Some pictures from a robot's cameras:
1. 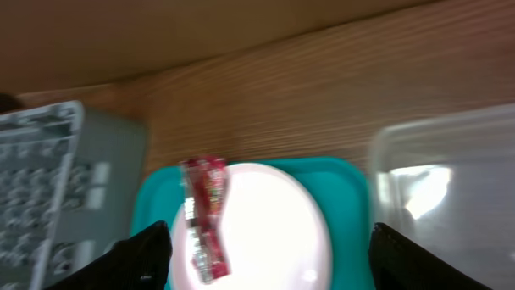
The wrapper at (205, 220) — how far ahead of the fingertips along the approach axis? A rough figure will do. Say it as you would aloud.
Seven inches
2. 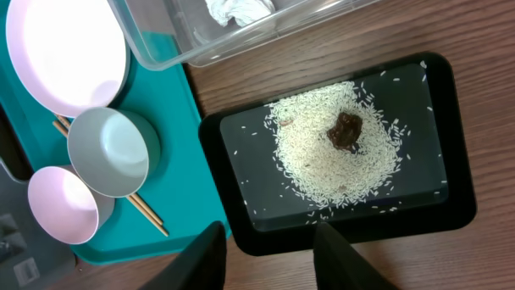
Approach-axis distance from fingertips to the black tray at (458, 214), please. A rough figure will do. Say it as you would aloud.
Six inches
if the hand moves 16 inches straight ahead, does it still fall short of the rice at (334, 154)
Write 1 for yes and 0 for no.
0
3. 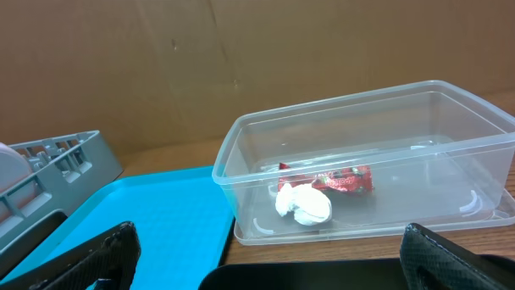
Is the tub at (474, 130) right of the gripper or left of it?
Right
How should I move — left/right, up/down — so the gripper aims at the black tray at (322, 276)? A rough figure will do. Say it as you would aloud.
Two inches right, six inches down
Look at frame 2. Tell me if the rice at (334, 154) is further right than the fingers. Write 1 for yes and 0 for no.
1
